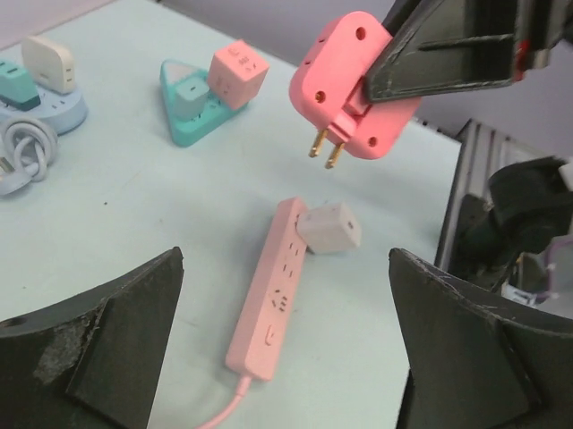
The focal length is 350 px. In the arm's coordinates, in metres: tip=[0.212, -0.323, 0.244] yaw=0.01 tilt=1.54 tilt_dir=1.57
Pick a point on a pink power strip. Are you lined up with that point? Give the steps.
Pink power strip: pixel (255, 346)
Spot straight below the gripper: (243, 375)
Gap right in the image: about 0.008 m
Gap up in the image: about 0.023 m
Image right, in the arm's axes = (cos(yaw), sin(yaw)) = (cos(0.01), sin(0.01)) = (1.000, 0.010)
Image up, in the arm's axes = (-sin(yaw), cos(yaw)) = (-0.010, 1.000)
Move = gap right * image right + gap up * image up = 0.008 * (1.000, 0.010) + 0.023 * (-0.010, 1.000) = (0.008, 0.023) m
Goal = tip + move = (0.212, -0.323) + (0.008, 0.023) = (0.220, -0.300) m
Distance to move = sqrt(0.008^2 + 0.023^2) = 0.024 m
Lined up (within 0.02 m)? 0.024 >= 0.02, so no
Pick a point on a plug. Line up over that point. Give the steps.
Plug: pixel (325, 89)
Spot straight below the gripper: (243, 375)
Gap right in the image: about 0.014 m
Gap up in the image: about 0.078 m
Image right, in the arm's axes = (cos(yaw), sin(yaw)) = (cos(0.01), sin(0.01)) = (1.000, 0.010)
Image up, in the arm's axes = (-sin(yaw), cos(yaw)) = (-0.010, 1.000)
Move = gap right * image right + gap up * image up = 0.014 * (1.000, 0.010) + 0.078 * (-0.010, 1.000) = (0.013, 0.078) m
Goal = tip + move = (0.212, -0.323) + (0.013, 0.078) = (0.225, -0.245) m
Distance to move = sqrt(0.013^2 + 0.078^2) = 0.079 m
Lined up to begin with (within 0.02 m)? 0.079 >= 0.02, so no
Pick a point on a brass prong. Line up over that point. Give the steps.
Brass prong: pixel (320, 136)
Spot straight below the gripper: (243, 375)
Gap right in the image: about 0.018 m
Gap up in the image: about 0.072 m
Image right, in the arm's axes = (cos(yaw), sin(yaw)) = (cos(0.01), sin(0.01)) = (1.000, 0.010)
Image up, in the arm's axes = (-sin(yaw), cos(yaw)) = (-0.010, 1.000)
Move = gap right * image right + gap up * image up = 0.018 * (1.000, 0.010) + 0.072 * (-0.010, 1.000) = (0.017, 0.072) m
Goal = tip + move = (0.212, -0.323) + (0.017, 0.072) = (0.229, -0.251) m
Distance to move = sqrt(0.017^2 + 0.072^2) = 0.074 m
Lined up to begin with (within 0.02 m)? 0.074 >= 0.02, so no
